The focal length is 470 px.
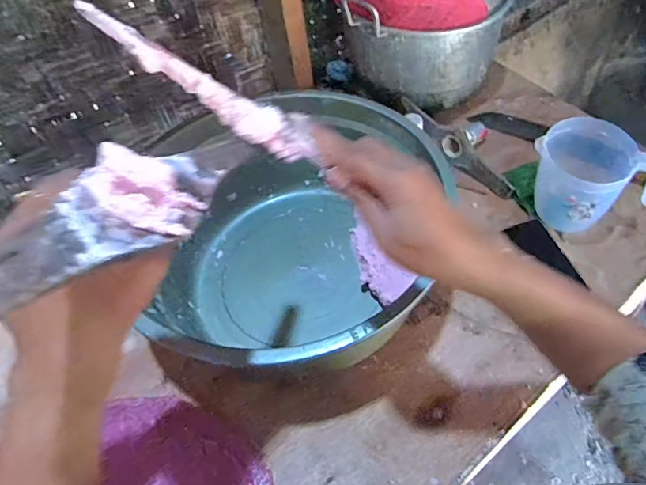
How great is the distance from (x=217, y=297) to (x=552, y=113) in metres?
0.709

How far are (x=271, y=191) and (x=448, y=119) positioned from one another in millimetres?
360

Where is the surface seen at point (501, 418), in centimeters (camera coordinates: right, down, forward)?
(22.2, 21.9, 55.2)

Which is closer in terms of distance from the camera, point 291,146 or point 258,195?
point 291,146

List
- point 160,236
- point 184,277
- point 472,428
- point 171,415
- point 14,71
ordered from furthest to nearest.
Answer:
1. point 14,71
2. point 184,277
3. point 171,415
4. point 472,428
5. point 160,236

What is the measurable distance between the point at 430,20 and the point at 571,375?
1.797 ft

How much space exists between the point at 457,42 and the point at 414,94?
0.384 ft

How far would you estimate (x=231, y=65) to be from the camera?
98.3 centimetres

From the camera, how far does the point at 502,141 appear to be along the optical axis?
31.62 inches

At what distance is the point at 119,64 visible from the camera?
880 millimetres

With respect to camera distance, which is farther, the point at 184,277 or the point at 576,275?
the point at 184,277

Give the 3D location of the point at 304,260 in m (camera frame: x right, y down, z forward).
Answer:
(-0.022, 0.028, 0.744)

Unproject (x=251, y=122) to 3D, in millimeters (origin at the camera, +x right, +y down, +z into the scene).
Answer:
(-41, -75, 305)

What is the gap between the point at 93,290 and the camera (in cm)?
31.6

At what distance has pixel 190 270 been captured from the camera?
2.463 ft

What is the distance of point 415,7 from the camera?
0.665 metres

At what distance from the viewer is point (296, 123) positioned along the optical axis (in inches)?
12.68

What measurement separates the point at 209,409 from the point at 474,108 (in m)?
0.676

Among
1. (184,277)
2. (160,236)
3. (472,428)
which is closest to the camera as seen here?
(160,236)

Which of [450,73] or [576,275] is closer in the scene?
[576,275]

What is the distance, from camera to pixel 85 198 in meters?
0.300

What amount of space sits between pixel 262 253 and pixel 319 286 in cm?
11.1

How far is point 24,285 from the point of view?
9.58 inches
